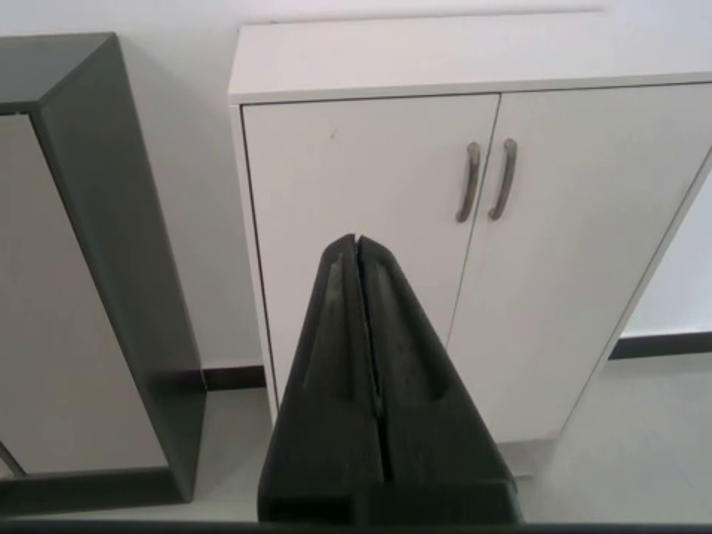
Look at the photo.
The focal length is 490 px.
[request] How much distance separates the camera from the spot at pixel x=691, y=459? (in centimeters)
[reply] 98.9 cm
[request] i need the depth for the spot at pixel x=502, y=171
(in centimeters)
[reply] 51.5 cm
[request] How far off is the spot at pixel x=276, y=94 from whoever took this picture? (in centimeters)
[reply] 43.6 cm
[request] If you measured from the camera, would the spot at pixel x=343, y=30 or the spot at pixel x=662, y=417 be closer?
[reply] the spot at pixel x=343, y=30
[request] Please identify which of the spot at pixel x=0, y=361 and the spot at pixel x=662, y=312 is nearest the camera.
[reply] the spot at pixel x=0, y=361
